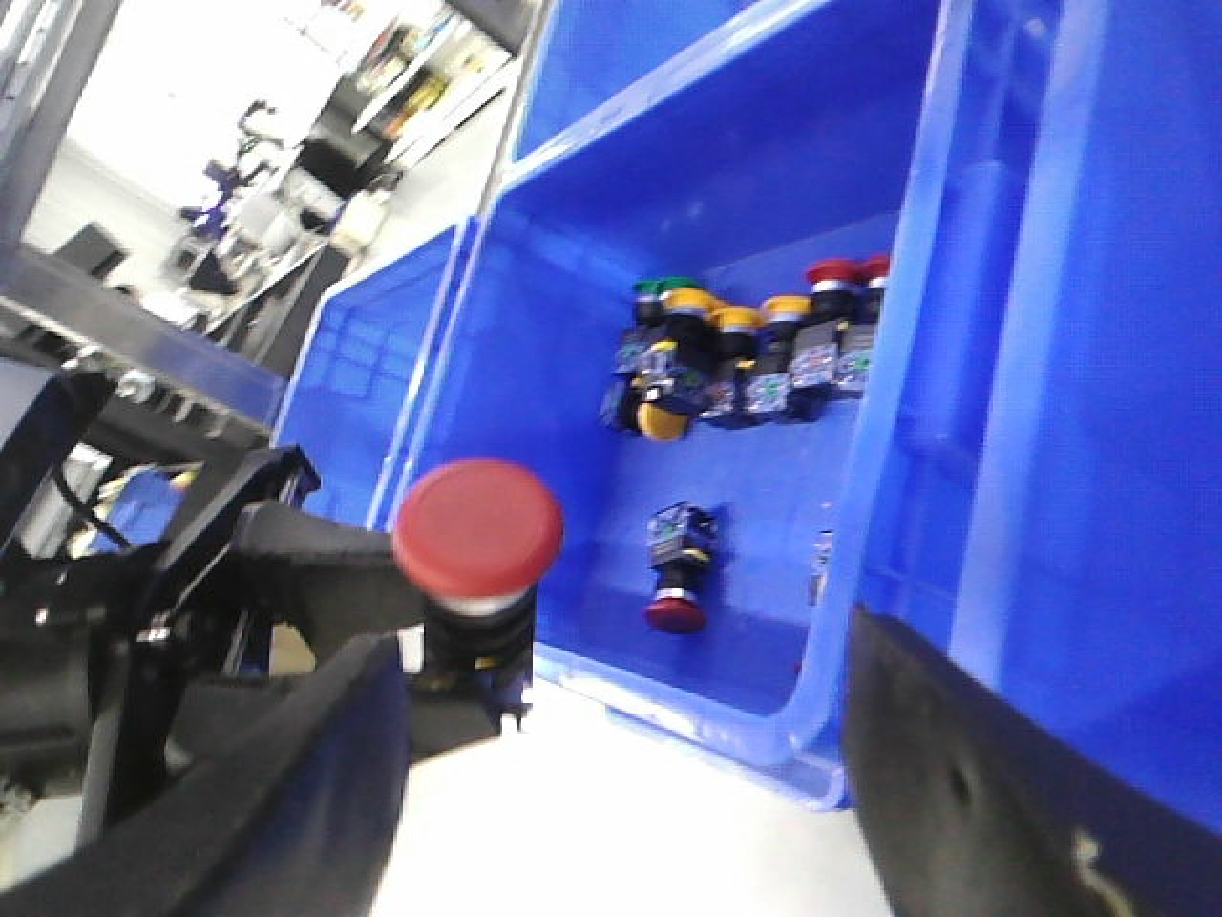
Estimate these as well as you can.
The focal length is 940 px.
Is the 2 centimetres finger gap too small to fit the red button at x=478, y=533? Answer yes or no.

yes

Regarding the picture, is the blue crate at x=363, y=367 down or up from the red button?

up

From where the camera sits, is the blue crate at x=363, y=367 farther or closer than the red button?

farther

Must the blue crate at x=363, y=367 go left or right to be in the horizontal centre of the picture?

right

